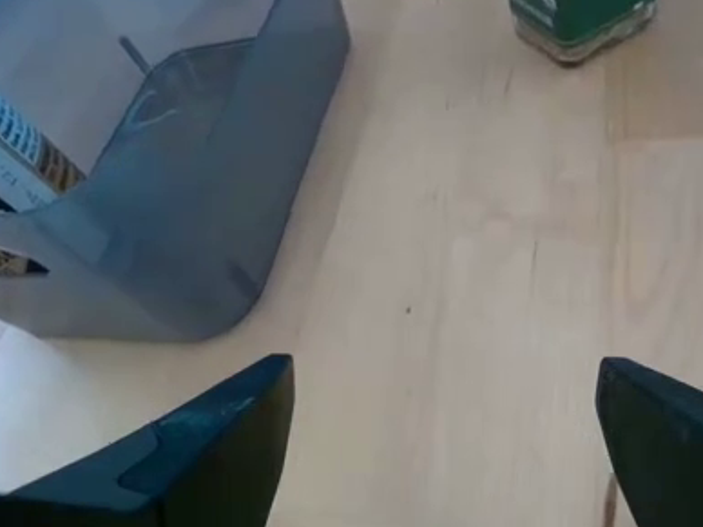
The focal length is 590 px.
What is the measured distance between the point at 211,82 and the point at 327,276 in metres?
0.149

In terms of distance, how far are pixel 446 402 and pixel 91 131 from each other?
232 millimetres

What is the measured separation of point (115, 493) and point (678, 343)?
14.8 centimetres

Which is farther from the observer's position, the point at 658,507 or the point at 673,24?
the point at 673,24

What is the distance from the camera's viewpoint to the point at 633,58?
22.1cm

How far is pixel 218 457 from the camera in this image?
76 mm

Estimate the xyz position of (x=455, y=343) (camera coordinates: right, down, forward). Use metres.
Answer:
(0.032, 0.025, 0.178)

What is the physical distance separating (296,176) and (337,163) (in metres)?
0.018

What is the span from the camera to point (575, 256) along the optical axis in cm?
18.1

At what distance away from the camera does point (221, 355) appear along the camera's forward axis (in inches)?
8.08

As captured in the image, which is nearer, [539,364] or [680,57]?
[539,364]

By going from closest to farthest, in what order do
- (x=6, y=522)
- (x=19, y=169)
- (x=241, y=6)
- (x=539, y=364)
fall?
(x=6, y=522) < (x=539, y=364) < (x=19, y=169) < (x=241, y=6)

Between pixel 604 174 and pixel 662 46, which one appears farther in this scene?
pixel 662 46

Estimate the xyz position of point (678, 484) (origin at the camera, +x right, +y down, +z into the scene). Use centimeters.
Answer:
(4.4, 3.0, 7.6)

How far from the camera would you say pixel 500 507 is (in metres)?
0.147

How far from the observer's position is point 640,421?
0.278ft

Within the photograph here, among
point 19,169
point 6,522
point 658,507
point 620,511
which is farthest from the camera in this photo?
point 19,169

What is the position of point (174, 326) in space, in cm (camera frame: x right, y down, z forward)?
(-6.0, 2.2, 20.1)

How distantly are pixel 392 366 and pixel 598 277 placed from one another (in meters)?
0.068

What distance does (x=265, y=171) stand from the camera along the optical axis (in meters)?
0.212

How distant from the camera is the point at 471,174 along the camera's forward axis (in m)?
0.215

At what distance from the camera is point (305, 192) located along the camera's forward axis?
23.8cm

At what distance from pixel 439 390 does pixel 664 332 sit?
0.213ft
